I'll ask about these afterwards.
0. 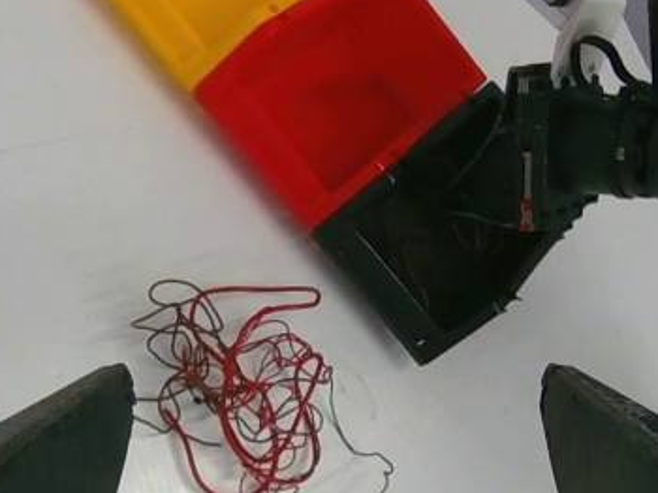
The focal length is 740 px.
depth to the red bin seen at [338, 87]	23.0 in.
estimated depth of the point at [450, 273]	22.4 in.
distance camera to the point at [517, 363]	22.8 in.
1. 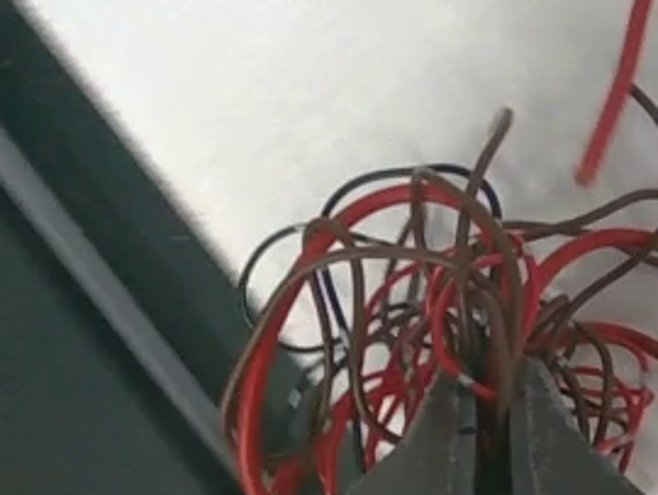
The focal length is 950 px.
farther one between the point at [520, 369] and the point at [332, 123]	The point at [332, 123].
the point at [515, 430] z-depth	4.3 in.
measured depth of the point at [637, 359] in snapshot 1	7.1 in.
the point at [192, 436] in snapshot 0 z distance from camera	17.4 in.
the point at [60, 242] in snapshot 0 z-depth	17.6 in.
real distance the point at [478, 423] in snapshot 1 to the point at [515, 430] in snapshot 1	0.4 in.
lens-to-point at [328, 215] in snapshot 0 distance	19.4 in.
